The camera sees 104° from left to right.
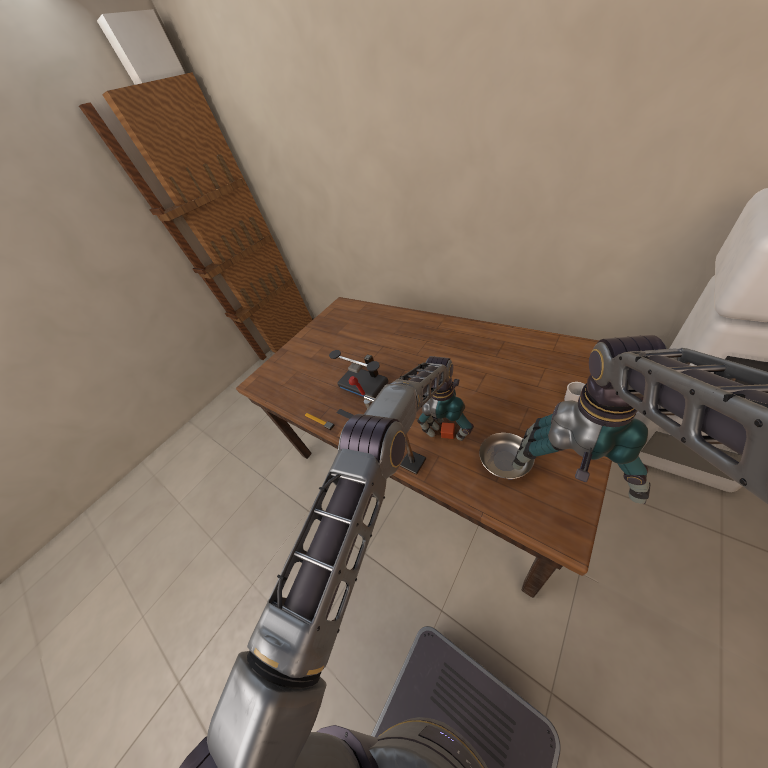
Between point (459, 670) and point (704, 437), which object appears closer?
point (704, 437)

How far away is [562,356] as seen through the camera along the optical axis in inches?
52.97

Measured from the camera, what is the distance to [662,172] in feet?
4.121

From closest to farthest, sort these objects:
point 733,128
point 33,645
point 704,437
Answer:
point 704,437, point 733,128, point 33,645

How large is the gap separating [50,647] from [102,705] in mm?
618

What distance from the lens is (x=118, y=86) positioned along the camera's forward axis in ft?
6.478

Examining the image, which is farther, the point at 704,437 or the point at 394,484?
the point at 394,484

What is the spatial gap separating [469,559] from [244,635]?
1290mm

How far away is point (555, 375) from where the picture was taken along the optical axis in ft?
4.211

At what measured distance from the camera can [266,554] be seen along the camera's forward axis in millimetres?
1876

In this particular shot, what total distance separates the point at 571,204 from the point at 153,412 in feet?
11.349

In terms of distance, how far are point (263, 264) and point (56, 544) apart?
9.402ft

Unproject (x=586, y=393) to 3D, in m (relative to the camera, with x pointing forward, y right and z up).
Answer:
(0.516, 0.353, -0.017)

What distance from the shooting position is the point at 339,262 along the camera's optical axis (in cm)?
275.5

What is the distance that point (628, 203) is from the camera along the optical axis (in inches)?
54.40

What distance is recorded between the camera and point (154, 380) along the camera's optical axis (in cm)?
261.2

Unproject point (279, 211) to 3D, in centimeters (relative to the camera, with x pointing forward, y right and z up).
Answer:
(272.5, -96.3, 158.9)

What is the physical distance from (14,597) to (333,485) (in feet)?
7.788

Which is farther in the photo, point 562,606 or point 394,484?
point 394,484

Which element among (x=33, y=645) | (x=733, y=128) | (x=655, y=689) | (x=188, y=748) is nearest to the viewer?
(x=733, y=128)

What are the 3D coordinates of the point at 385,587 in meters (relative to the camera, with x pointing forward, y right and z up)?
(1.607, 0.008, -1.105)

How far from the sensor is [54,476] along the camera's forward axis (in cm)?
225.6

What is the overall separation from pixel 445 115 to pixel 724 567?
2560 millimetres
